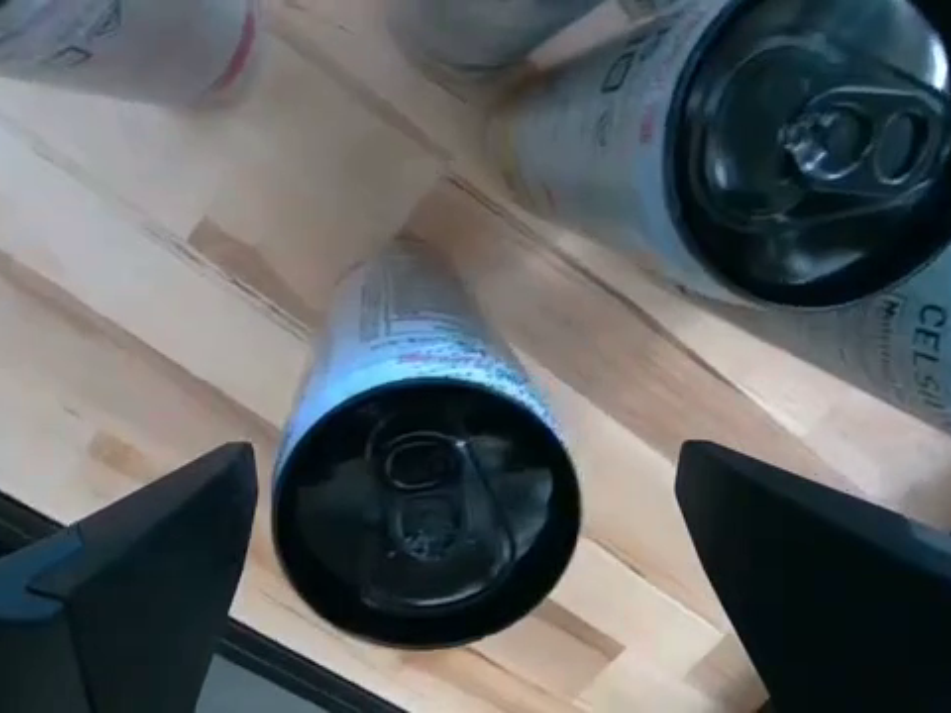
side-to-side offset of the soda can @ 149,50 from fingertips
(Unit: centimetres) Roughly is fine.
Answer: left 7 cm
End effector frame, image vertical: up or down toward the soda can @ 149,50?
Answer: up
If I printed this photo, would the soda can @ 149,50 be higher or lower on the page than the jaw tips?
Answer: higher
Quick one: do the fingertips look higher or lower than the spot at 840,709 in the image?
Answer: higher
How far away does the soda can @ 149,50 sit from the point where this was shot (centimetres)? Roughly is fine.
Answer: 13 cm
